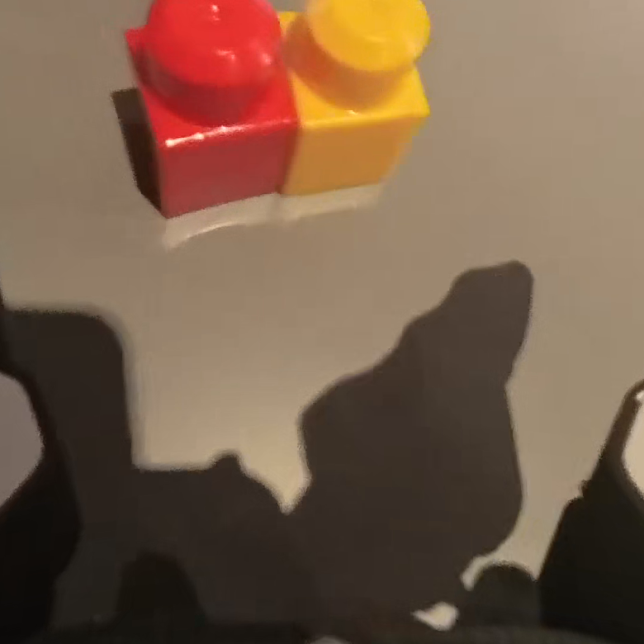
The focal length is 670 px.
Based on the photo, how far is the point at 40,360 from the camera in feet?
0.520

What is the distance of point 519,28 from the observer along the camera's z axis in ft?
0.677

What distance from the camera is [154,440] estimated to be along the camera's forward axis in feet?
0.524

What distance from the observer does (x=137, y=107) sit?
176 millimetres

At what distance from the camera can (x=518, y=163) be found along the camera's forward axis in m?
0.194

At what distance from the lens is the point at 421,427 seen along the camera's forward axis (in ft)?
0.563

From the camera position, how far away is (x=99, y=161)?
17.1 cm

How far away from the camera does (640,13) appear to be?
0.217 m

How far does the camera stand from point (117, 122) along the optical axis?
174 millimetres
